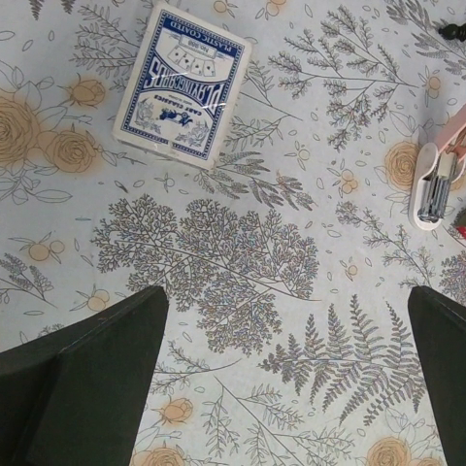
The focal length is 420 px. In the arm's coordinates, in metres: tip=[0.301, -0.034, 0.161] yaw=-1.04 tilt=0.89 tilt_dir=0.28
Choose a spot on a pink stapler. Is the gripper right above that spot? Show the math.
Pink stapler: at (441, 162)
Where the gripper would land: (230, 259)
Error right in the image ≈ 0.155 m
Error up in the image ≈ 0.071 m
Image right, in the arm's axes = (cos(yaw), sin(yaw)) = (cos(-1.04), sin(-1.04)) = (0.506, -0.862)
Image up, in the arm's axes = (-sin(yaw), cos(yaw)) = (0.862, 0.506)
Move = error right * image right + error up * image up = 0.155 * (0.506, -0.862) + 0.071 * (0.862, 0.506) = (0.140, -0.098) m
New position = tip + move = (0.301, -0.034) + (0.140, -0.098) = (0.441, -0.132) m
Distance to move = sqrt(0.140^2 + (-0.098)^2) = 0.171 m
Lined up (within 0.02 m)? 0.171 >= 0.02, so no
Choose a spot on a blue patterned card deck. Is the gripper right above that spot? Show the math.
Blue patterned card deck: at (172, 121)
Where the gripper would land: (230, 259)
Error right in the image ≈ -0.039 m
Error up in the image ≈ 0.089 m
Image right, in the arm's axes = (cos(yaw), sin(yaw)) = (cos(-1.04), sin(-1.04)) = (0.506, -0.862)
Image up, in the arm's axes = (-sin(yaw), cos(yaw)) = (0.862, 0.506)
Move = error right * image right + error up * image up = -0.039 * (0.506, -0.862) + 0.089 * (0.862, 0.506) = (0.057, 0.079) m
New position = tip + move = (0.301, -0.034) + (0.057, 0.079) = (0.358, 0.045) m
Distance to move = sqrt(0.057^2 + 0.079^2) = 0.097 m
Lined up (within 0.02 m)? 0.097 >= 0.02, so no
